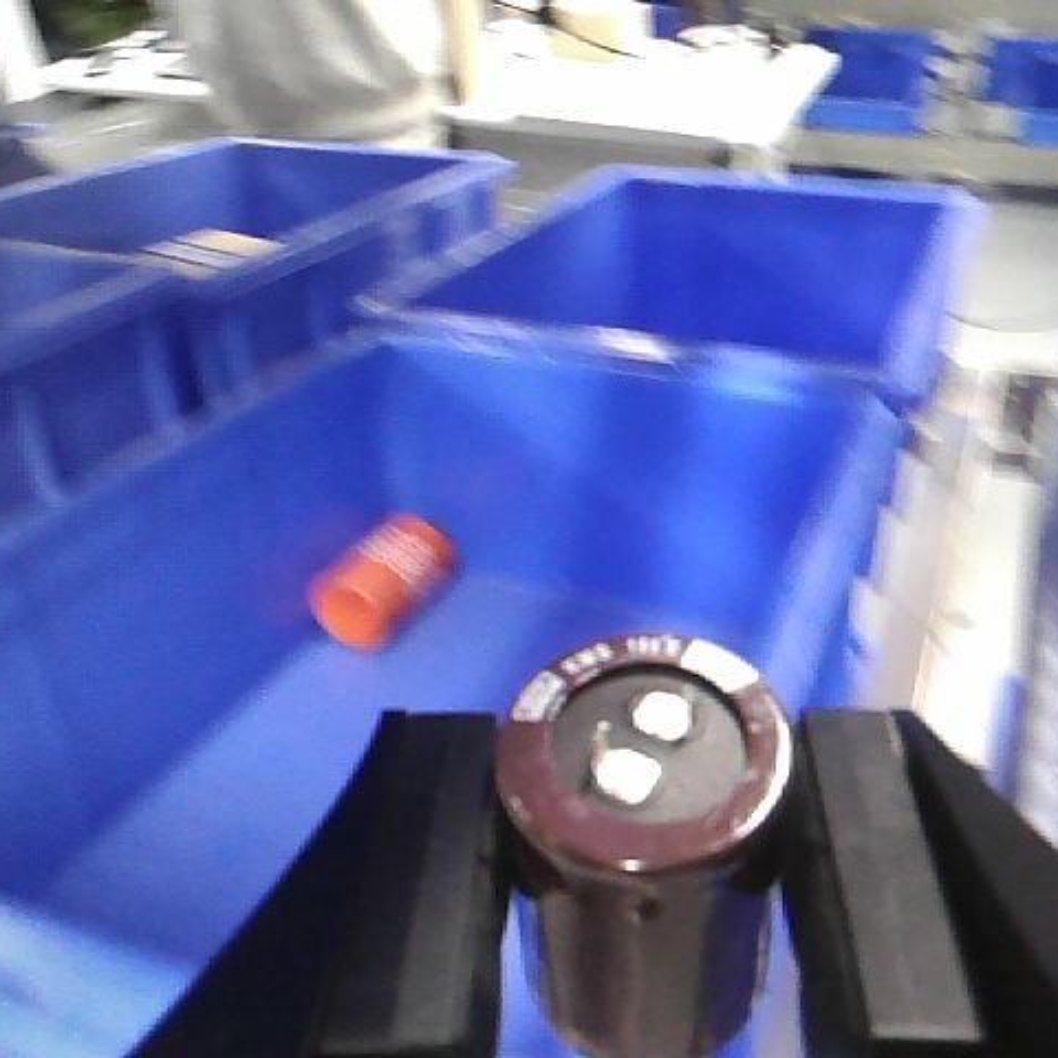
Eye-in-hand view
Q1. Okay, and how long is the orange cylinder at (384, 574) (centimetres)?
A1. 9.4 cm.

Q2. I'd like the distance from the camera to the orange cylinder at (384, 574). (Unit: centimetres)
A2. 62.7 cm, roughly.

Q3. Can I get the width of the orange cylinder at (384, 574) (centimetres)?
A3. It measures about 5.2 cm.

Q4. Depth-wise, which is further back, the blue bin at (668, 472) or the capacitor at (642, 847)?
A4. The blue bin is further.

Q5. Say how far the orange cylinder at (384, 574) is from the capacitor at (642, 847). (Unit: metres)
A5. Looks like 0.557 m.

